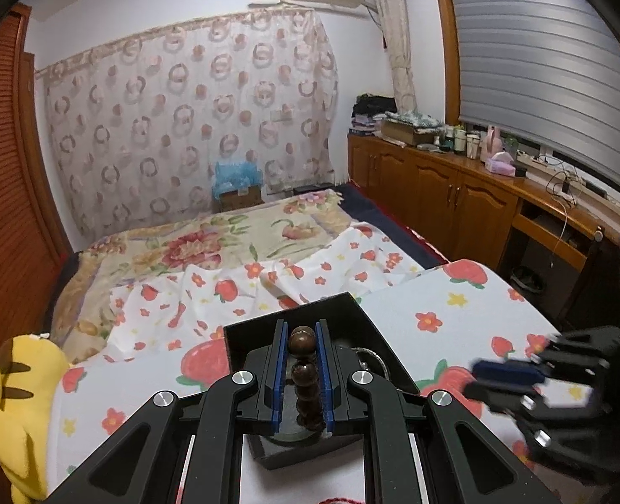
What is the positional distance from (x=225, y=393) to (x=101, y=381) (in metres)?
0.292

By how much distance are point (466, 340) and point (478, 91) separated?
1.841 metres

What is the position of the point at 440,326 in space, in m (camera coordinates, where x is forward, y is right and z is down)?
(0.277, 0.159, 0.089)

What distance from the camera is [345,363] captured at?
8.7 centimetres

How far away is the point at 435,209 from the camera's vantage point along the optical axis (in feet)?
4.741

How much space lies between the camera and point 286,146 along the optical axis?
6.283 feet

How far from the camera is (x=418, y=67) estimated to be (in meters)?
1.539

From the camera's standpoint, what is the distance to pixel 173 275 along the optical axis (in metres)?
0.821

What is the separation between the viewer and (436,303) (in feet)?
1.018

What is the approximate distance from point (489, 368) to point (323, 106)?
2.114 m

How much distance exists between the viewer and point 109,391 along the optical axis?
0.200 metres

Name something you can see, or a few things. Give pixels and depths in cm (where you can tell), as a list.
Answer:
- brown wooden bead bracelet (303,371)
- yellow plush toy (13,410)
- box (366,326): 22.9 cm

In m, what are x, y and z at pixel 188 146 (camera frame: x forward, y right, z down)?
(1.634, -0.882, -0.782)

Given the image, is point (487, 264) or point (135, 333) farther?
point (487, 264)

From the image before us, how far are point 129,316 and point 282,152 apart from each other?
66.17 inches

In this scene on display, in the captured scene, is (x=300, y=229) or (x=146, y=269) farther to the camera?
(x=300, y=229)

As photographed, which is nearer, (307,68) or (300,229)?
(300,229)

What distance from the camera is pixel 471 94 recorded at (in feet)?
4.250
